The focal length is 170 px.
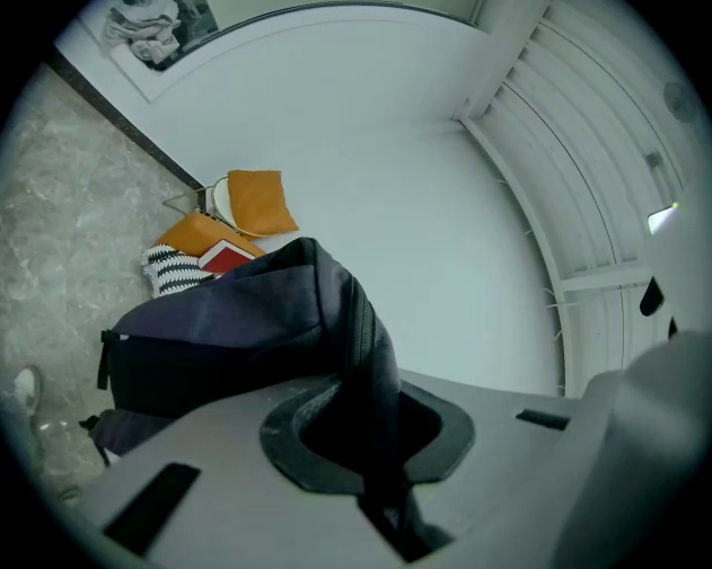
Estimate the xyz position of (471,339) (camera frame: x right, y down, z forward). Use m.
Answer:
(0.931, 0.450, 1.191)

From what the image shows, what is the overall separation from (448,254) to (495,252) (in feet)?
1.708

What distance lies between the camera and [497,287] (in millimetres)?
1234

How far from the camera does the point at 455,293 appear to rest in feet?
3.970

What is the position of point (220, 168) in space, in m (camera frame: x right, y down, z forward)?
(-1.114, -0.954, 1.019)

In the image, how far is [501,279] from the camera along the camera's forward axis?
1.241 m

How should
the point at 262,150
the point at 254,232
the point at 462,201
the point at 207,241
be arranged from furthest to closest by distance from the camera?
the point at 462,201
the point at 262,150
the point at 254,232
the point at 207,241

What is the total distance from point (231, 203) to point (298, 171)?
22.91 inches

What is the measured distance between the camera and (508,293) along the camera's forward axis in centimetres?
123.7

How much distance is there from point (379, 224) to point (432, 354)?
105.7 centimetres

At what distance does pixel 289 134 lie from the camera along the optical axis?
103.5cm

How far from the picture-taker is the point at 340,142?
1215mm

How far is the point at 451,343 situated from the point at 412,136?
1888mm

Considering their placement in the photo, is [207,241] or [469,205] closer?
[207,241]

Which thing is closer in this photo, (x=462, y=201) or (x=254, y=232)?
(x=254, y=232)

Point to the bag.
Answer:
(238,336)

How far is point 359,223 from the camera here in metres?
1.220

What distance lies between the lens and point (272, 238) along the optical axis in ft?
3.896
